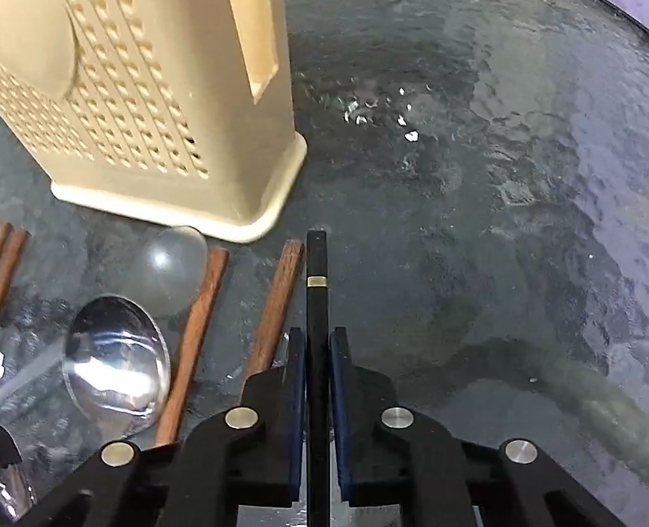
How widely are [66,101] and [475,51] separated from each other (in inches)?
9.29

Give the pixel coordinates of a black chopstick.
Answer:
[315,264]

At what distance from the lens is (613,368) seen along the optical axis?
12.2cm

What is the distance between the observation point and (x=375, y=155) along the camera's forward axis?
0.18m

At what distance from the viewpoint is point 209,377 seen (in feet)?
0.44

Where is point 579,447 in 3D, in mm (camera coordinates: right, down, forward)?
(90, 66, 111)

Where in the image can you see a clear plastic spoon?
(173, 264)

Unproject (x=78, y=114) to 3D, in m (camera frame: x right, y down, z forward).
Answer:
(-0.087, -0.051, 0.116)

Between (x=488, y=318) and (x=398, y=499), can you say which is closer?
(x=398, y=499)

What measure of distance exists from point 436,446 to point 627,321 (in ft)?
0.39

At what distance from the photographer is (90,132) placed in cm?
12.4

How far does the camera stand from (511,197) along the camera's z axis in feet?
0.54

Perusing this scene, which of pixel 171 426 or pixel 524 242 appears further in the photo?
pixel 524 242

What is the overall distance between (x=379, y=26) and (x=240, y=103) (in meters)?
0.19

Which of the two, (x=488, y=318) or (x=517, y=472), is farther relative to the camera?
(x=488, y=318)

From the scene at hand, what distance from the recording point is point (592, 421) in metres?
0.11

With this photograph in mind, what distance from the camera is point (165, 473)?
0.232ft

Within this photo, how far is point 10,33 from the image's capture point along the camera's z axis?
82mm

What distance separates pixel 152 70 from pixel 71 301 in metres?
0.11
